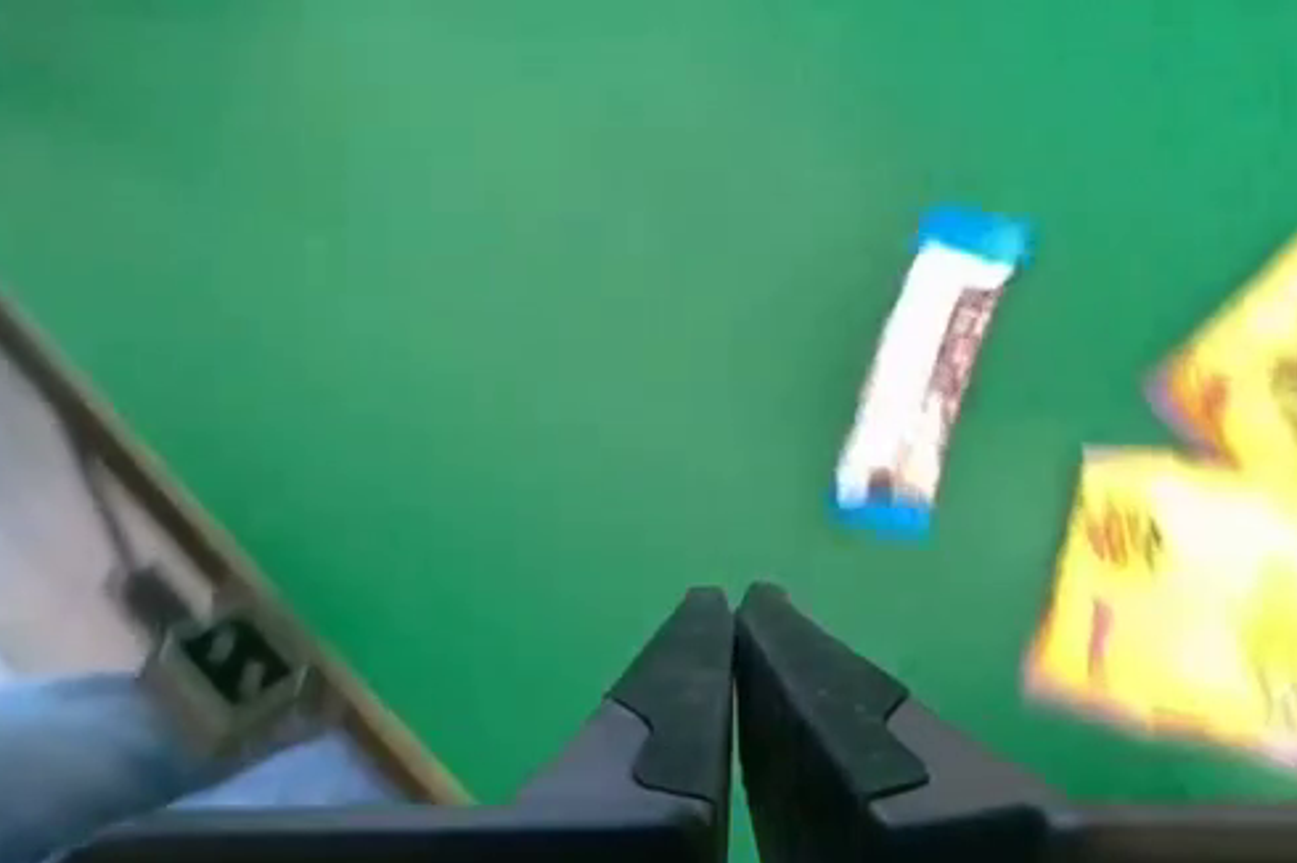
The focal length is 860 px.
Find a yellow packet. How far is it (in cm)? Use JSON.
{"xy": [1229, 573], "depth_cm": 23.1}
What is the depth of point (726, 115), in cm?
26.4
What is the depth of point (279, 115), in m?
0.319
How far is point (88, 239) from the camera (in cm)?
36.2
